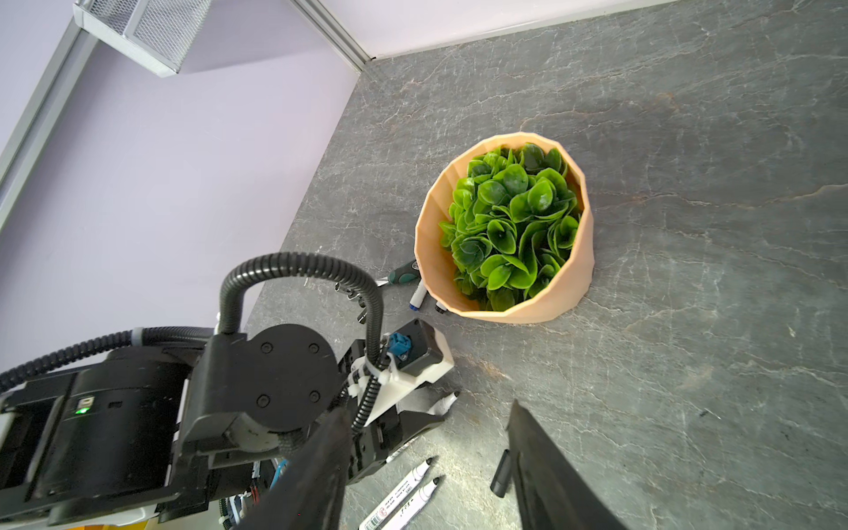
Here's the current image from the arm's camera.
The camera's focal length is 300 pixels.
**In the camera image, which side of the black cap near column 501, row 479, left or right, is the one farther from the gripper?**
right

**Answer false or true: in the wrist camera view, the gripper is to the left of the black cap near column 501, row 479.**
true

